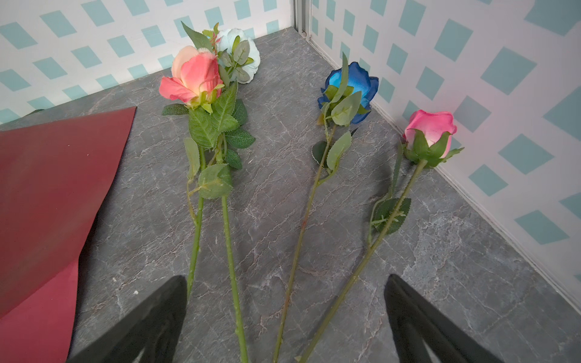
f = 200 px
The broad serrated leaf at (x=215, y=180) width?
3.5 centimeters.
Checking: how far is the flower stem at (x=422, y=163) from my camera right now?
22.9 centimeters.
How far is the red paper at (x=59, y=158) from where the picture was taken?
29.3 centimeters.
